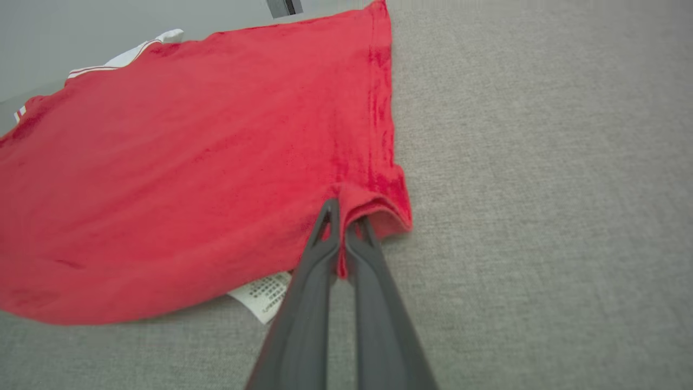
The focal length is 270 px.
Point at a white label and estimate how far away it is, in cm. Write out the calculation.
Pixel: (261, 294)
Edge pixels: (248, 308), (276, 273)
Size in the image = √((276 - 248)² + (308 - 273)²) = 45 px
Actual size ≈ 2.2 cm
Distance = focal length × actual size / size in the image = 270 × 2.2 / 45 = 13.2 cm
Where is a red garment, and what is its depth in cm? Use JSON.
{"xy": [176, 164], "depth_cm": 19.3}
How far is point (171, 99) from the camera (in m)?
0.24
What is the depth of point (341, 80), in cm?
20.5
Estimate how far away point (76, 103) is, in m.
0.28
